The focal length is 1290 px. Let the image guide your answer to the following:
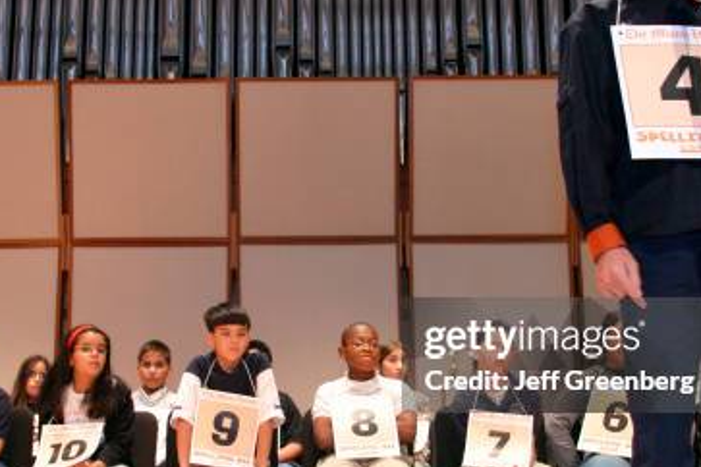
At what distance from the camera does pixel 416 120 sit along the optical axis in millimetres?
7272

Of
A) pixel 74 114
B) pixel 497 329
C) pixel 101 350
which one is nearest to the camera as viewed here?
pixel 497 329

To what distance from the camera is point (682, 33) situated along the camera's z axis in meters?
2.58

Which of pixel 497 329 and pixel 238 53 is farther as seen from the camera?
pixel 238 53

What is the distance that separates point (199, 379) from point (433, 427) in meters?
2.29

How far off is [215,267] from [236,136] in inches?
29.9

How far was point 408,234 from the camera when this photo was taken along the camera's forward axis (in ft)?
24.3

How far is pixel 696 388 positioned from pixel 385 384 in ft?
11.7

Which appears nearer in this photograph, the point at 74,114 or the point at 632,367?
the point at 632,367

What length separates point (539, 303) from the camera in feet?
7.18

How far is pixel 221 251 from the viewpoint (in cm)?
738

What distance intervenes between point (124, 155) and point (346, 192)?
50.3 inches

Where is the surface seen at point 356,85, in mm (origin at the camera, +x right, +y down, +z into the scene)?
(32, -828, 7248)

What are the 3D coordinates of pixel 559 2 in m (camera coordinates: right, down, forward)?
(1.37, -1.52, 8.56)

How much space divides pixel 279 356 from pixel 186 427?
205 centimetres

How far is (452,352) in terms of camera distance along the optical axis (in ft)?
7.17

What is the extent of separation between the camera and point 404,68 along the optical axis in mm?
8570

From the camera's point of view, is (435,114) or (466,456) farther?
(435,114)

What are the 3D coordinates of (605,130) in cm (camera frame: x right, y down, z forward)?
(49, -20, 253)

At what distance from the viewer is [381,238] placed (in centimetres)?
742

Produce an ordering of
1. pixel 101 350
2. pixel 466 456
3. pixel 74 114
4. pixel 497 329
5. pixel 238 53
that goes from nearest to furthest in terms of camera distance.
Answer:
pixel 497 329 → pixel 466 456 → pixel 101 350 → pixel 74 114 → pixel 238 53

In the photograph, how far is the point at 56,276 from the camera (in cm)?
733

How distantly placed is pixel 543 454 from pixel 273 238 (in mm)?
3503
